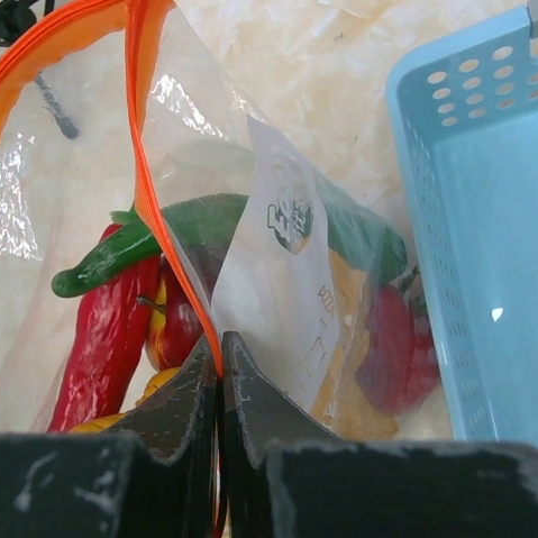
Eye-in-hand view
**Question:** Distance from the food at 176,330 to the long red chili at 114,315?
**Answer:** 0.024 m

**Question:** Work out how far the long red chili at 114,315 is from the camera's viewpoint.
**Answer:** 0.181 m

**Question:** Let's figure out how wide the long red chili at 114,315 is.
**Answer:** 0.026 m

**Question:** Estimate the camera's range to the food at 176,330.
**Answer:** 0.180 m

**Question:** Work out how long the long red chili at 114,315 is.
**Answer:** 0.057 m

